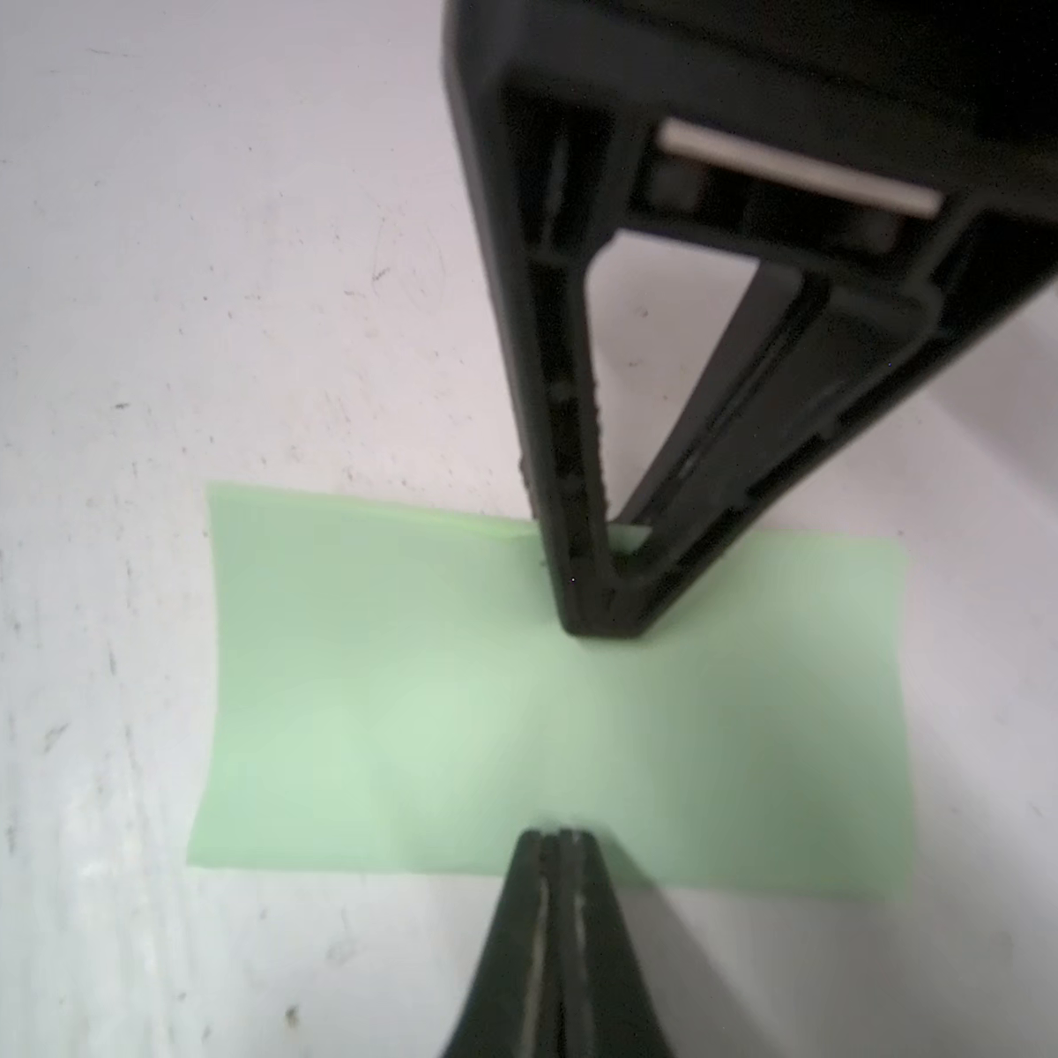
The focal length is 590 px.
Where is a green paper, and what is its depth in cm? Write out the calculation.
Location: (424, 725)
Edge pixels: (220, 675), (900, 714)
Size in the image = √((900 - 220)² + (714 - 675)²) = 681 px
Actual size ≈ 12.2 cm
Depth = focal length × actual size / size in the image = 590 × 12.2 / 681 = 10.6 cm
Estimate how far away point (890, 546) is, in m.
0.129
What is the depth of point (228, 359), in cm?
13.3
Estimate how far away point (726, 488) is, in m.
0.090
